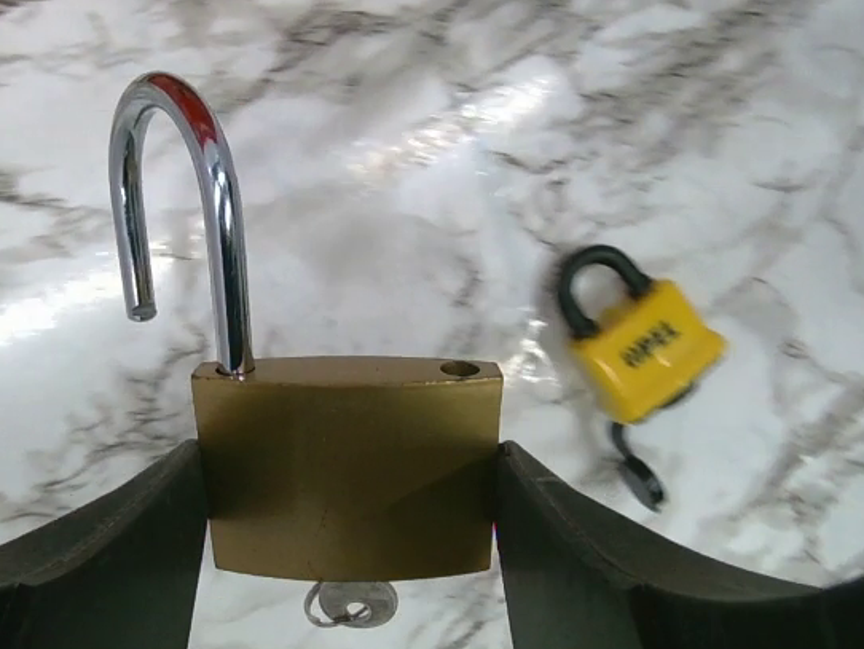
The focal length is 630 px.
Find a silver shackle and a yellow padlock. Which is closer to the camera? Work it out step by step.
Silver shackle: at (155, 91), depth ≈ 11.8 cm
Yellow padlock: at (651, 346), depth ≈ 22.6 cm
Comparison: 11.8 < 22.6
Closer to the camera: silver shackle
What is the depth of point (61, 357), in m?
0.214
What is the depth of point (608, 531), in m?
0.088
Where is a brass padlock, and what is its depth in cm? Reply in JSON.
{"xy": [349, 463], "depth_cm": 13.4}
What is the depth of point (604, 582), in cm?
7.2
